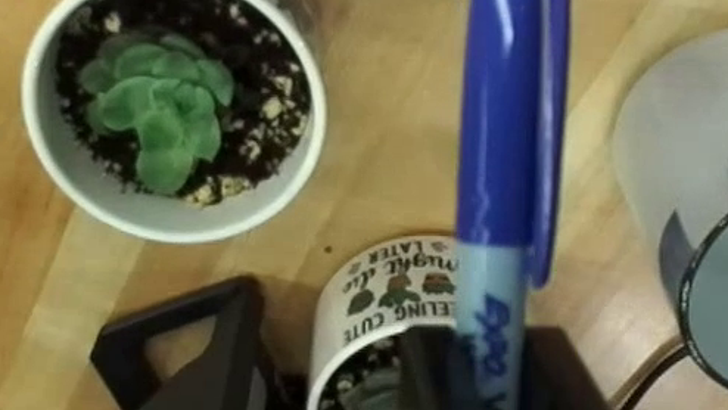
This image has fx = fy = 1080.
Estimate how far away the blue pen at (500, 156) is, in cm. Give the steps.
Real size ≈ 1.3 cm
Edge pixels: (460, 154), (559, 161)
Size in the image = √((559 − 460)² + (161 − 154)²) = 99 px
Depth = focal length × real size ÷ size in the image = 1080 × 1.3 ÷ 99 = 14.2 cm
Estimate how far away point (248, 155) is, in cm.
30.8
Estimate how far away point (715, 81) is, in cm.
29.3
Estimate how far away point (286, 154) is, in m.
0.305
